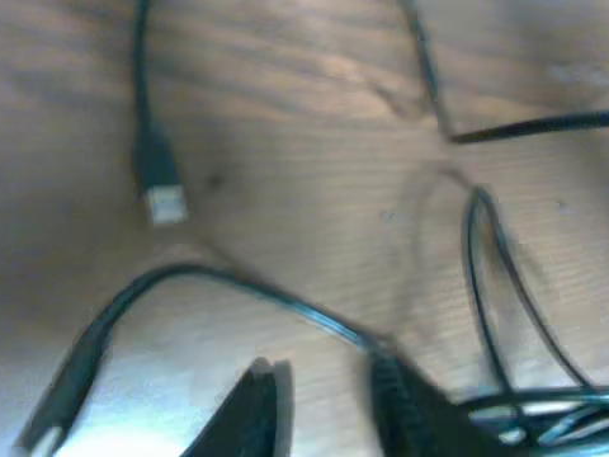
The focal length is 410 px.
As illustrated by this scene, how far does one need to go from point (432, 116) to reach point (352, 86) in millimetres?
53

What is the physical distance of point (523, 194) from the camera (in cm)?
25.5

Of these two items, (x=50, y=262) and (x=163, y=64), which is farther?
(x=163, y=64)

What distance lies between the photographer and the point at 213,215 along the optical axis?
16.6 centimetres

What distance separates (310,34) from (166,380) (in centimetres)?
16.0

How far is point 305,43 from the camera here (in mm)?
189

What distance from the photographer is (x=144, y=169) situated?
0.155 meters

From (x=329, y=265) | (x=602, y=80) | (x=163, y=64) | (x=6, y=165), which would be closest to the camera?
(x=6, y=165)

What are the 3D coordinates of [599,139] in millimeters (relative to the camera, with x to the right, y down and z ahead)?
(223, -68, 301)

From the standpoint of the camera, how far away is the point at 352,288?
0.632 feet

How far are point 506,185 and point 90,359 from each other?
23.5cm

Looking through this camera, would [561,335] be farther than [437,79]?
Yes

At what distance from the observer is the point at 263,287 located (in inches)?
6.81

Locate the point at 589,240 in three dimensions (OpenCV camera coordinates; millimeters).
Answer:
(206, 9, 286)

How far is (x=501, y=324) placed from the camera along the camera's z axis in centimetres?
23.9

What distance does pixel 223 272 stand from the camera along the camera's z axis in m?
0.166

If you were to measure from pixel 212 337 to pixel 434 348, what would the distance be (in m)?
0.118
